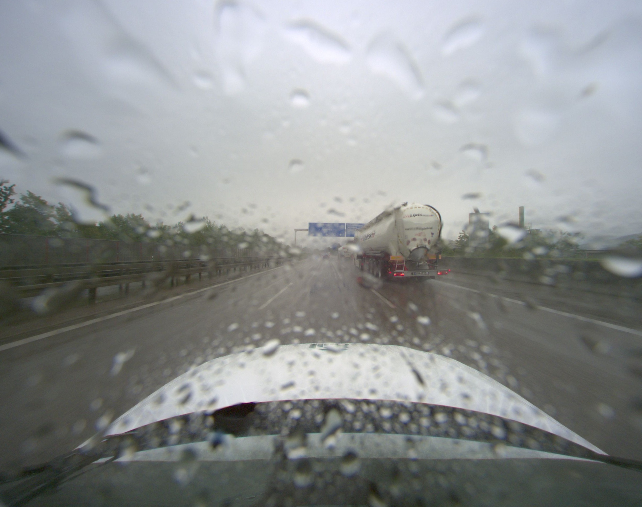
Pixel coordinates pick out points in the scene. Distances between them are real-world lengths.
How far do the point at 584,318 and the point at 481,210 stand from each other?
13756 millimetres

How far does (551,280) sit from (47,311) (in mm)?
18072

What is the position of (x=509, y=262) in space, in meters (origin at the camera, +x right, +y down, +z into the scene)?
(10.25, 0.47, 12.91)

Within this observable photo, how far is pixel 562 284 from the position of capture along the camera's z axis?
965cm

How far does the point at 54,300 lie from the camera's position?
835cm

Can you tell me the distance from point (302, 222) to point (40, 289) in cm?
5954

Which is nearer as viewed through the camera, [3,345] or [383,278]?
[3,345]

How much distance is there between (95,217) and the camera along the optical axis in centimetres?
3248

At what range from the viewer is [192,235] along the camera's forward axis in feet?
163

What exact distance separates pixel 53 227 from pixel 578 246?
52.3m

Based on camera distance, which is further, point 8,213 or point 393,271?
point 8,213

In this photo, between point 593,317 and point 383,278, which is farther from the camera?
point 383,278

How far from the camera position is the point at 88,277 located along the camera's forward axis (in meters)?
9.54

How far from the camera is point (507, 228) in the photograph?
2652cm

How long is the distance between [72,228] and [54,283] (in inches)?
1317

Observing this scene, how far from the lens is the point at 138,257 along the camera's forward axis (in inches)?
1439

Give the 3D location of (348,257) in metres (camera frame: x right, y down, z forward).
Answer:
(5.52, 0.75, 48.11)

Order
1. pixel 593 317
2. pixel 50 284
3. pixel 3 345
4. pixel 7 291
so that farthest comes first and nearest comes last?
1. pixel 50 284
2. pixel 7 291
3. pixel 593 317
4. pixel 3 345

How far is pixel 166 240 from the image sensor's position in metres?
45.9

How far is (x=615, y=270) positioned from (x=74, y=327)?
15.6 metres

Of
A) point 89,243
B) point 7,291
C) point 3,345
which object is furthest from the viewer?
point 89,243

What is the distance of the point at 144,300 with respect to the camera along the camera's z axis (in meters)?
8.52

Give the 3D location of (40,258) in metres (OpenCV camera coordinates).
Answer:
(-27.35, 0.49, 24.32)
